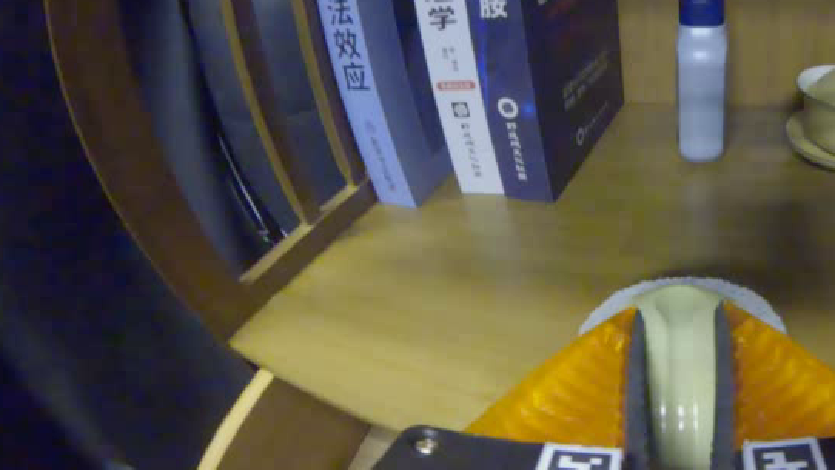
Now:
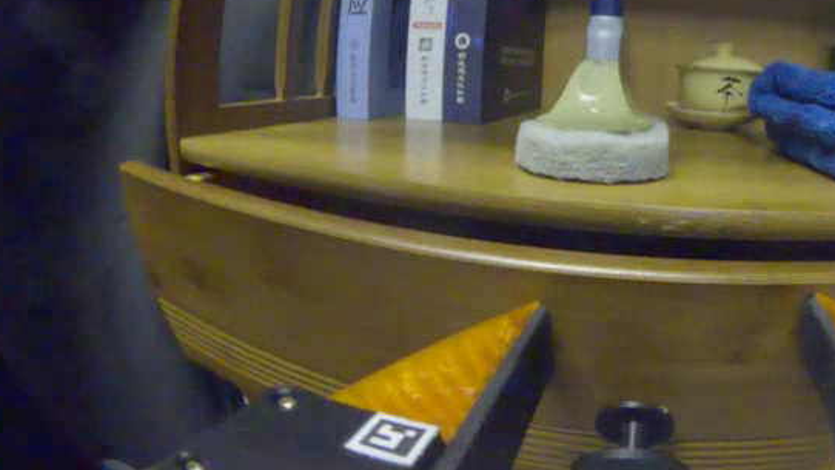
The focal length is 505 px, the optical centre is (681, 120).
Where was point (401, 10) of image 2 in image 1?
[416, 63]
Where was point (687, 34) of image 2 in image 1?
[808, 10]
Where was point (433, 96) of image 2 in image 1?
[488, 169]
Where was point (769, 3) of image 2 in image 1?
out of view
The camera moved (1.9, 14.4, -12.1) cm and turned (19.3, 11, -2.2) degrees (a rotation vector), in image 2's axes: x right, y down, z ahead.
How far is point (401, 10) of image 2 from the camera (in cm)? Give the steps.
In image 1: (416, 63)
Lens distortion: too large to triangulate
Depth ≈ 36.3 cm
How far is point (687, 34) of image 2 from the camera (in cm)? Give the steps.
In image 1: (808, 10)
Lens distortion: too large to triangulate
Depth ≈ 53.8 cm
